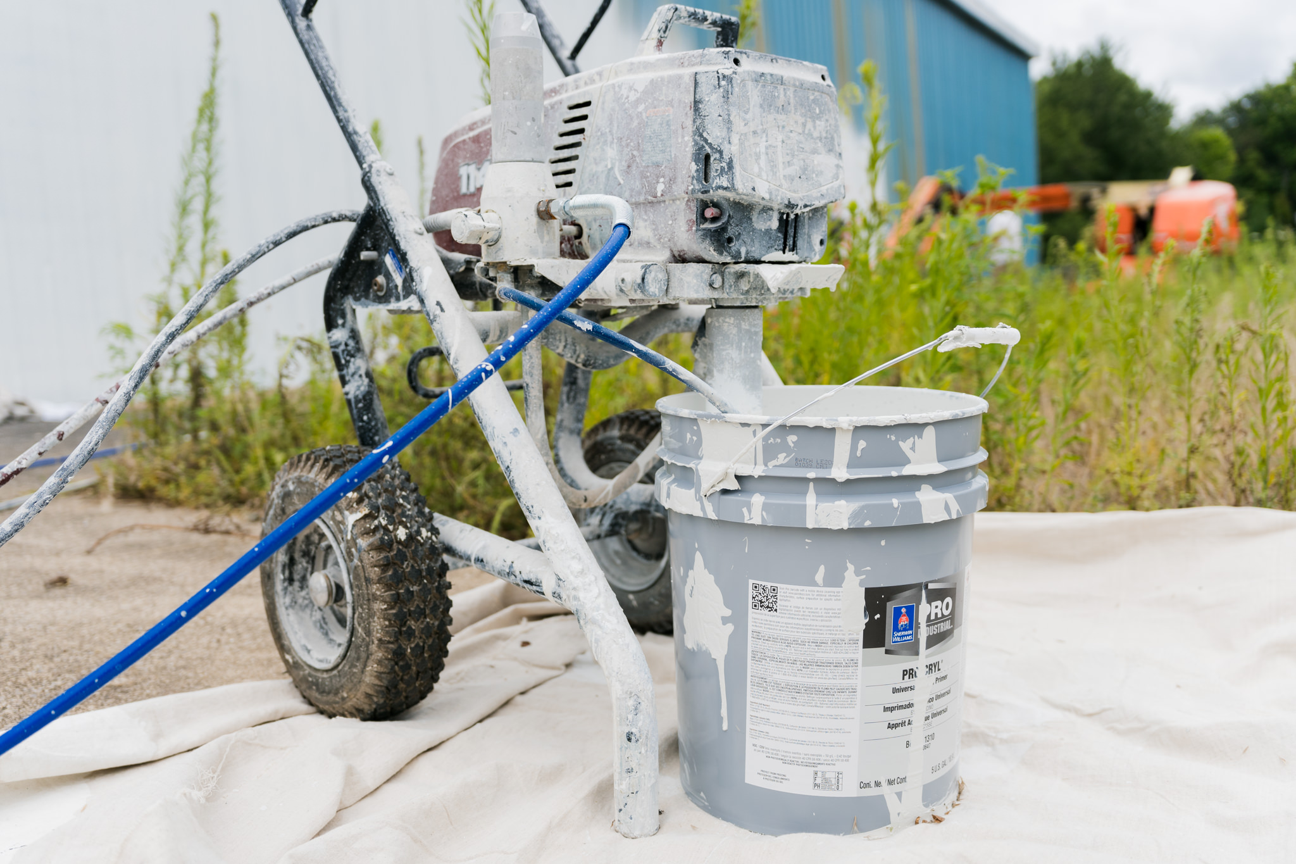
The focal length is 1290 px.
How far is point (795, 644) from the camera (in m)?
1.09
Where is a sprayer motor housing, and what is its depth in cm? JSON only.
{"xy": [683, 157], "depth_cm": 114.6}
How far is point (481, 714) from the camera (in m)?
1.37
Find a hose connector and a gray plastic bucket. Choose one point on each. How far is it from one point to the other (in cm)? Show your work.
Hose connector: pixel (587, 209), depth ≈ 113.2 cm
Gray plastic bucket: pixel (823, 604), depth ≈ 108.0 cm
Offset in the image plane ≈ 39.3 cm
Depth offset = 113.2 - 108.0 = 5.2 cm
Straight-line distance = √(offset in the image plane² + depth offset²) = √(39.3² + 5.2²) = 39.6 cm
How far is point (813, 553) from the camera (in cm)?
107.7
